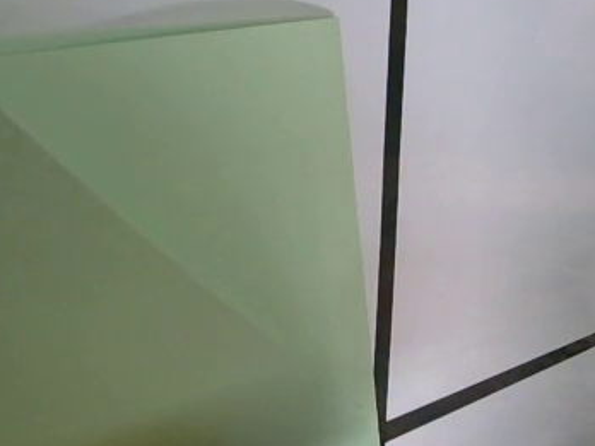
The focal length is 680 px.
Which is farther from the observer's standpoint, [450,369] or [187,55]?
[450,369]

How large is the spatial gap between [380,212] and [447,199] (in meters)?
0.018

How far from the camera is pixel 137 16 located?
77 mm

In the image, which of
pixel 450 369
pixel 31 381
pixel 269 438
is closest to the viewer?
pixel 31 381

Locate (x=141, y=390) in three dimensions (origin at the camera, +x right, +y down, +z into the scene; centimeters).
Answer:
(-1.9, 2.1, 8.2)

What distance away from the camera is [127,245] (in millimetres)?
79

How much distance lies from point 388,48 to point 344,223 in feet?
0.090

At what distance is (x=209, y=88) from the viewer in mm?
84

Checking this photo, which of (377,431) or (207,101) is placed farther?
(377,431)

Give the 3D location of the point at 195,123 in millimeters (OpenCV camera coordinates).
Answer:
(-12, -12, 83)

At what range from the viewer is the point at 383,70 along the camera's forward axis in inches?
4.10

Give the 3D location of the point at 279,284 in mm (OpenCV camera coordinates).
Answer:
(-2, 9, 95)

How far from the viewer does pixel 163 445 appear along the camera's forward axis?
8.6 cm

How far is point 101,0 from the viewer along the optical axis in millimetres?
74

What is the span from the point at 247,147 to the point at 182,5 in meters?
0.019

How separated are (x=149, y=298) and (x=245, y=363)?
1.8cm

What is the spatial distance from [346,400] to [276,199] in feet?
0.121

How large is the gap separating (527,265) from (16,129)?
4.21 inches

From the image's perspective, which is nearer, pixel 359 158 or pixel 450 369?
pixel 359 158

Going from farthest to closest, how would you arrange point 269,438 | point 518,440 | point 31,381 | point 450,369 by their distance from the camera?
1. point 518,440
2. point 450,369
3. point 269,438
4. point 31,381

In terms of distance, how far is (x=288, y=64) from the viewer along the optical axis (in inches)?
3.61

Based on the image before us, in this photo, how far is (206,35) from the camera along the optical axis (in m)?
0.083

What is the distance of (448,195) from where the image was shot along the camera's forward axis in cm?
12.0
